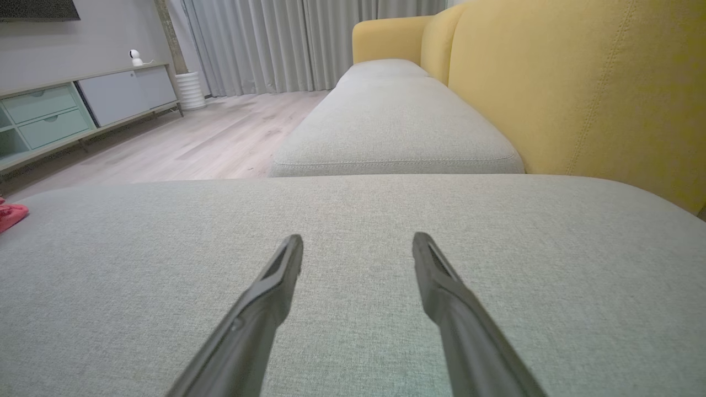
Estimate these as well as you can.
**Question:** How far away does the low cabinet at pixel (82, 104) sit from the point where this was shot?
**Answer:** Approx. 173.1 centimetres.

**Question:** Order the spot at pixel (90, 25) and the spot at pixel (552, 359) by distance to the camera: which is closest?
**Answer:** The spot at pixel (552, 359).

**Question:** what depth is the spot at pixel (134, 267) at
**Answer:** Approx. 24.6 centimetres.

